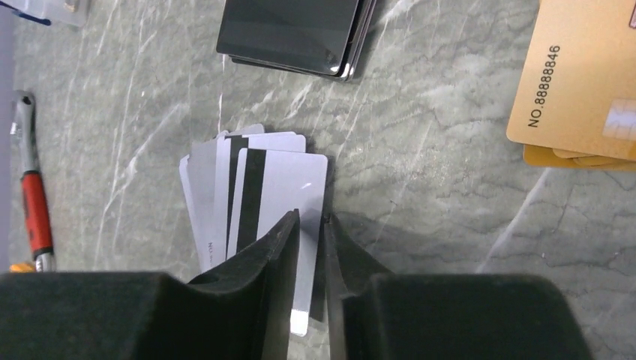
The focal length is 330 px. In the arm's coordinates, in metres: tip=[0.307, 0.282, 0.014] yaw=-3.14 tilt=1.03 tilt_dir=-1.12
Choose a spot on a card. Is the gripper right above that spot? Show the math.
Card: pixel (281, 178)
Spot straight below the gripper: (315, 218)
Gap right in the image ≈ -0.019 m
Gap up in the image ≈ 0.019 m
Image right, in the arm's axes = (cos(yaw), sin(yaw)) = (cos(-3.14), sin(-3.14)) = (-1.000, -0.002)
Image up, in the arm's axes = (-sin(yaw), cos(yaw)) = (0.002, -1.000)
Move = gap right · image right + gap up · image up = -0.019 · (-1.000, -0.002) + 0.019 · (0.002, -1.000) = (0.019, -0.019) m
New position = tip + move = (0.307, 0.282) + (0.019, -0.019) = (0.326, 0.263) m
Distance to move = √(0.019² + (-0.019)²) = 0.027 m
Lined up (within 0.02 m)? 0.027 ≥ 0.02, so no
